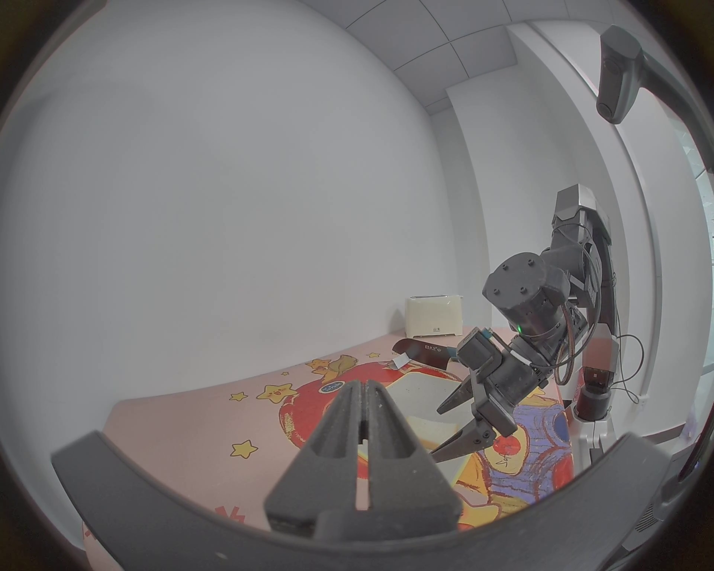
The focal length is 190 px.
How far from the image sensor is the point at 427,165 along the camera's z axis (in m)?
1.343

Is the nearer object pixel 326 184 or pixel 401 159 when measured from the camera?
pixel 326 184

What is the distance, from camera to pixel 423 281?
3.571ft

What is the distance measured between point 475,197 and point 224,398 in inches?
78.19

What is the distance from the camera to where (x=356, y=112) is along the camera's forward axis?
0.778 metres

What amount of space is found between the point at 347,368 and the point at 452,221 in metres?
1.623

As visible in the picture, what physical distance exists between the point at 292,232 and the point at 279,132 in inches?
13.67

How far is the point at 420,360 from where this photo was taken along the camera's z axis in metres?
0.475

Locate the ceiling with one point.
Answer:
[446, 44]

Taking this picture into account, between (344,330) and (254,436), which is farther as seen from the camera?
(344,330)

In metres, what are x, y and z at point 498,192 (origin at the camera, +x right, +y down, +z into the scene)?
(1.174, -0.773, 1.292)

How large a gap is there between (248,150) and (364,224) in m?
0.488

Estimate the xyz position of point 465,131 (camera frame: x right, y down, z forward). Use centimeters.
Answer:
(103.1, -146.8, 138.8)

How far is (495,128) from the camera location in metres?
1.207

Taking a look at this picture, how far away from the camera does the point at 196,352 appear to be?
0.336m

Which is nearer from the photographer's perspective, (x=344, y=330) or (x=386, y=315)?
(x=344, y=330)

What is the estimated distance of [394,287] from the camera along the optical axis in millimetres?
876

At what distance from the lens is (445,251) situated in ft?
4.575
